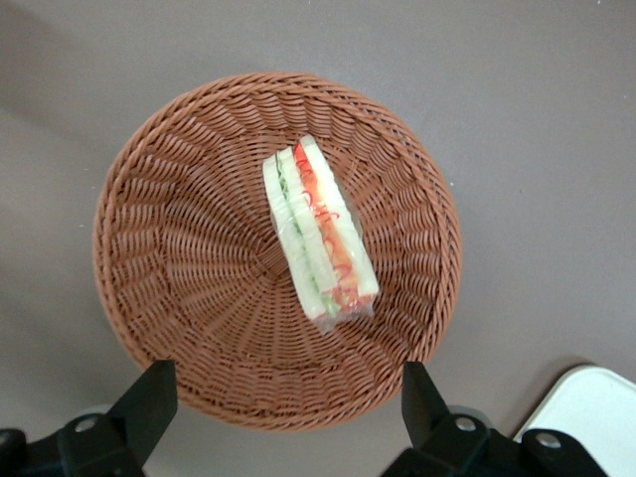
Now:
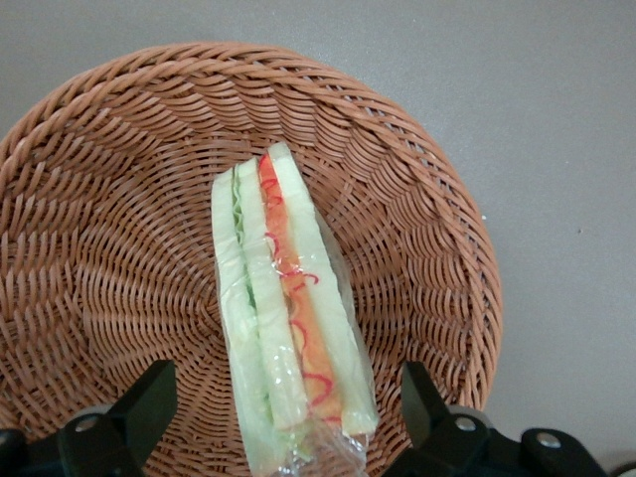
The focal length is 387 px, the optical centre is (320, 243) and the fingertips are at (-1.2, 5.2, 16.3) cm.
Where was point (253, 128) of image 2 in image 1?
[287, 127]
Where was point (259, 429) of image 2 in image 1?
[310, 294]
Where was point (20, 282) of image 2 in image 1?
[130, 240]
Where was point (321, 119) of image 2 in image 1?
[335, 118]
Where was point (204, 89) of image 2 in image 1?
[257, 102]
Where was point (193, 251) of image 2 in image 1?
[247, 215]
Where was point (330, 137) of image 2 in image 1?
[341, 130]
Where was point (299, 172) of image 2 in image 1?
[322, 154]
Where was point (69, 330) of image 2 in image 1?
[157, 277]
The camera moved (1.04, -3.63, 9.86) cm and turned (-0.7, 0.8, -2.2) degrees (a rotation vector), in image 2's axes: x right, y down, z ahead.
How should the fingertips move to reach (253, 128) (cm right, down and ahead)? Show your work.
Same point in image 1: (287, 127)
Lens distortion: small
Without the rotation = (287, 127) rotated by (0.7, -0.8, 2.2) degrees = (286, 120)
Shift in x = 286 - 253 = 33 px
Pixels from centre = 286 - 320 = -34 px
Depth = (focal length · move right - pixels from centre · move ahead) / shift = (387 · 1.04 - (-34) · 9.86) / 33 = (402.48 - (-335.24)) / 33 = 737.72 / 33 = 22.4 cm
Right of the camera = (x - centre x) · depth / focal length = (253 - 320) · 22.4 / 387 = -3.9 cm
Down from the camera = (y - centre y) · depth / focal length = (128 - 243) · 22.4 / 387 = -6.7 cm
From the fingertips = (right, down, depth) - fingertips = (-3.9, -6.7, 22.4) - (-1.2, 5.2, 16.3) = (-2.7, -11.9, 6.1) cm
Between the fingers? no
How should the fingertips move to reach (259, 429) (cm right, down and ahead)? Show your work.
Same point in image 1: (310, 294)
Lens distortion: small
Without the rotation = (310, 294) rotated by (0.7, -0.8, 2.2) degrees = (303, 289)
Shift in y = 289 - 429 = -140 px
Pixels from centre = 289 - 243 = 46 px
Depth = (focal length · move down - pixels from centre · move ahead) / shift = (387 · (-3.63) - 46 · 9.86) / (-140) = (-1404.81 - 453.56) / (-140) = -1858.37 / (-140) = 13.3 cm
Right of the camera = (x - centre x) · depth / focal length = (259 - 320) · 13.3 / 387 = -2.1 cm
Down from the camera = (y - centre y) · depth / focal length = (429 - 243) · 13.3 / 387 = 6.4 cm
From the fingertips = (right, down, depth) - fingertips = (-2.1, 6.4, 13.3) - (-1.2, 5.2, 16.3) = (-0.9, 1.2, -3.0) cm
Between the fingers? maybe
